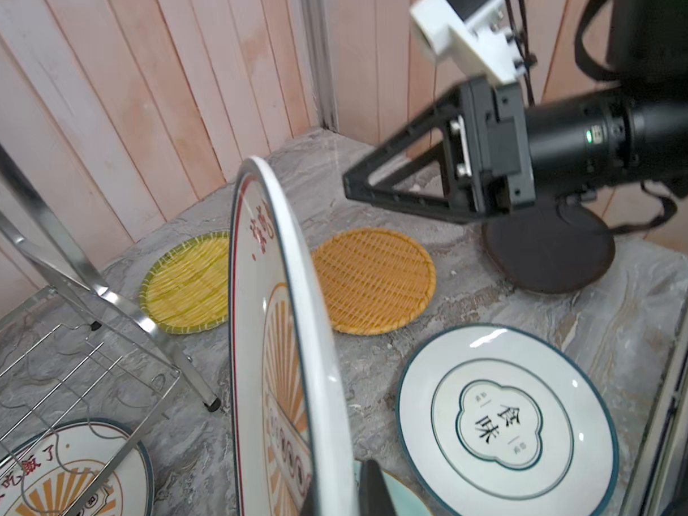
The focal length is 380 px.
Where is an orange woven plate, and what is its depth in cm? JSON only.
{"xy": [374, 269], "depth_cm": 52.8}
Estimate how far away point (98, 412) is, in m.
0.436
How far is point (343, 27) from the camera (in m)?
0.727
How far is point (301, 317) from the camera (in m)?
0.077
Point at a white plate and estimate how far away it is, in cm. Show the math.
Pixel: (510, 438)
Opposite edges: (446, 506), (569, 360)
Span in the image = sqrt((569 - 446)^2 + (506 - 360)^2) = 191 px
Real span: about 19.0 cm
Distance from the camera = focal length * real span / span in the image = 380 * 19.0 / 191 = 37.8 cm
